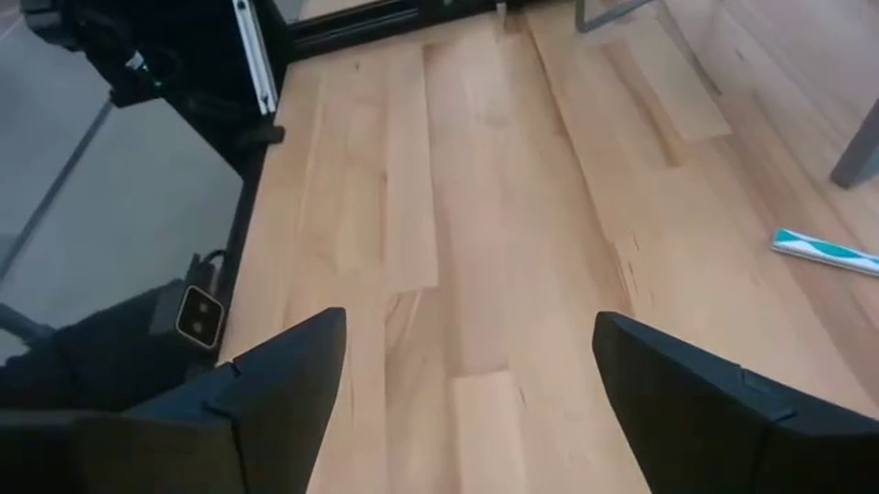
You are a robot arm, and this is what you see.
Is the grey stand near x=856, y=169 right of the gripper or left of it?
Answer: Right, no doubt.
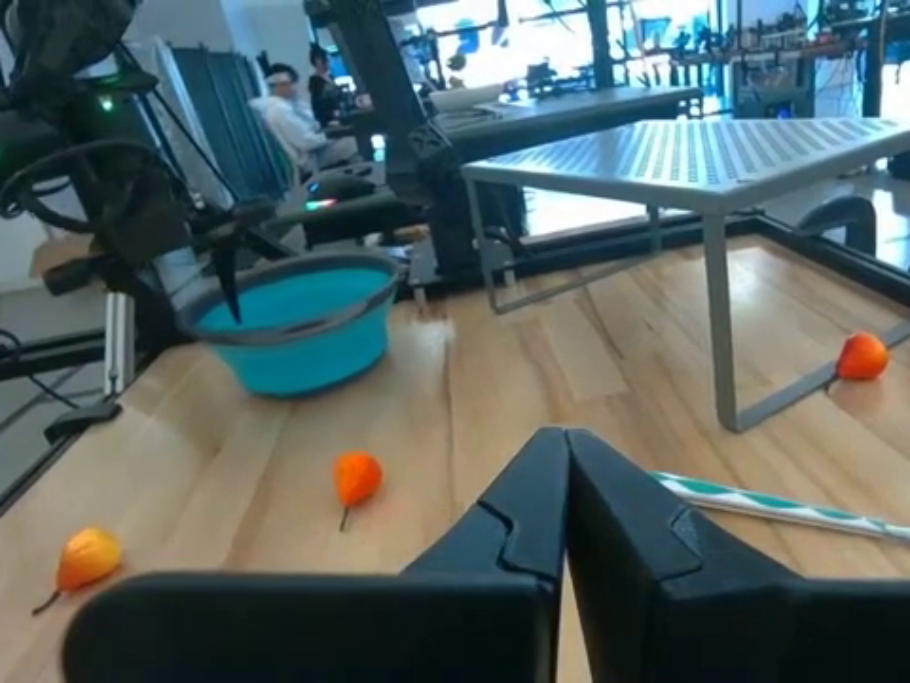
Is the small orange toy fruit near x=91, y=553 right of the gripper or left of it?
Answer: Left, no doubt.
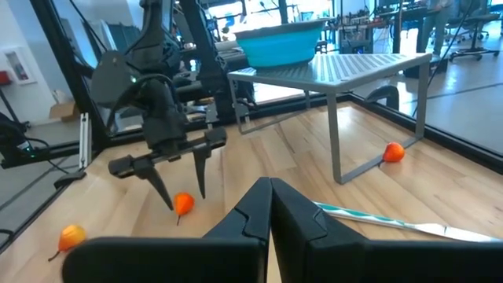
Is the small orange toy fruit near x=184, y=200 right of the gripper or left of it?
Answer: Left, no doubt.
